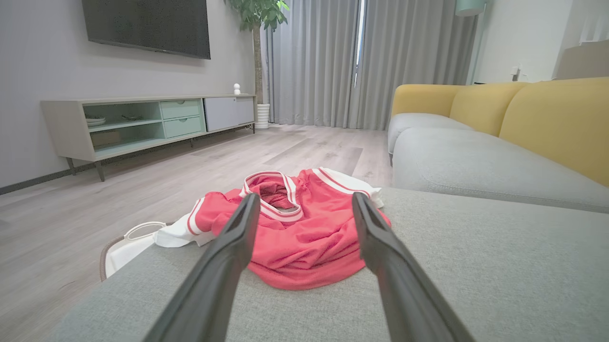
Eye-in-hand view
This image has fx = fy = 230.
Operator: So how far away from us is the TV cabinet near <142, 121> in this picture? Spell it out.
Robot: one hundred seventy-three centimetres
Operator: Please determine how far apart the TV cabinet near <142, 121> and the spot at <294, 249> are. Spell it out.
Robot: one hundred ninety-eight centimetres
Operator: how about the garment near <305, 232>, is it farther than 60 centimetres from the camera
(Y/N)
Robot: N
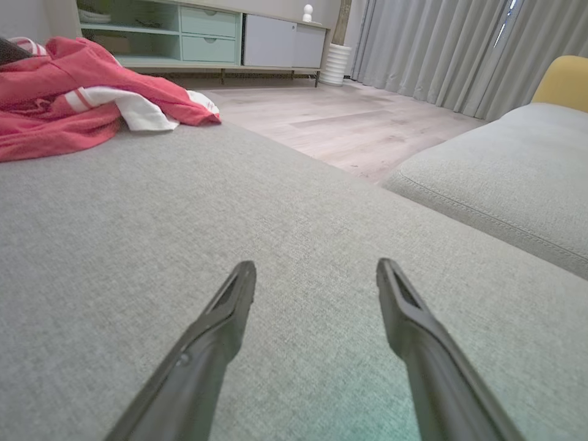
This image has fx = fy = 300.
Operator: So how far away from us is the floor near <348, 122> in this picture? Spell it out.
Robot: two hundred six centimetres
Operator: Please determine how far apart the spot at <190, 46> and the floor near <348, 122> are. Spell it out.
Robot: one hundred nine centimetres
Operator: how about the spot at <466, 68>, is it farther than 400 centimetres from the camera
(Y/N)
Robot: N
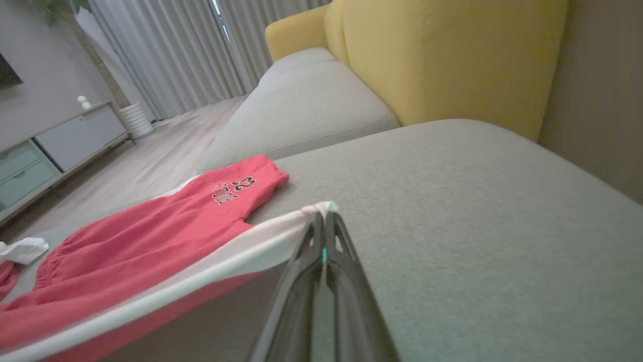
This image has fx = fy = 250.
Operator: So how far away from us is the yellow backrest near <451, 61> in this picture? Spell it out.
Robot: forty-eight centimetres
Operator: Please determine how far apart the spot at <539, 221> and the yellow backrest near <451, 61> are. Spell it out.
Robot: forty centimetres
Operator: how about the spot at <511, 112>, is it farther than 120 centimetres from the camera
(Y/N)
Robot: N
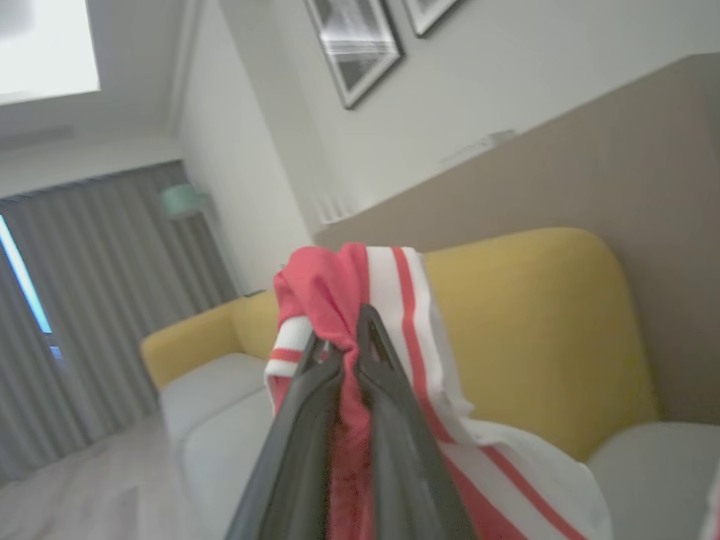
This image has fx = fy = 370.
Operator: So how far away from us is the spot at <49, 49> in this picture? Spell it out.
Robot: one hundred ninety-nine centimetres
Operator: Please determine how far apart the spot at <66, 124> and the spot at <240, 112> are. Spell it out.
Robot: one hundred seventy-two centimetres
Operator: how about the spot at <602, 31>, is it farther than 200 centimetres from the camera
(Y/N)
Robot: N
